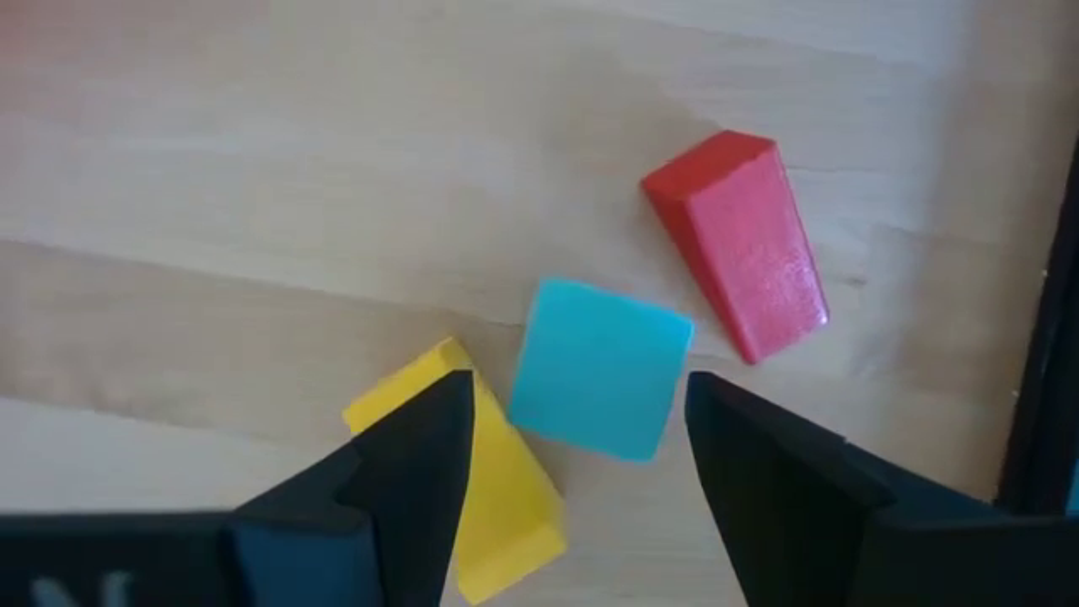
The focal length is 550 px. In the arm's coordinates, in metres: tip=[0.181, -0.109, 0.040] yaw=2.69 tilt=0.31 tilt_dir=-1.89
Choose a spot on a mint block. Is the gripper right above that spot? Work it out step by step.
Mint block: pixel (601, 370)
Where the gripper would land: (586, 380)
Gap right in the picture ~ 0.003 m
Gap up in the picture ~ 0.003 m
Picture right, in the arm's axes = (cos(yaw), sin(yaw)) = (cos(2.69), sin(2.69)) = (-0.900, 0.436)
Picture up, in the arm's axes = (-sin(yaw), cos(yaw)) = (-0.436, -0.900)
Move = gap right * picture right + gap up * picture up = 0.003 * (-0.900, 0.436) + 0.003 * (-0.436, -0.900) = (-0.004, -0.001) m
Target = tip + move = (0.181, -0.109) + (-0.004, -0.001) = (0.177, -0.110) m
Distance to move = sqrt((-0.004)**2 + (-0.001)**2) = 0.004 m
Lined up (within 0.02 m)? 0.004 < 0.02, so yes
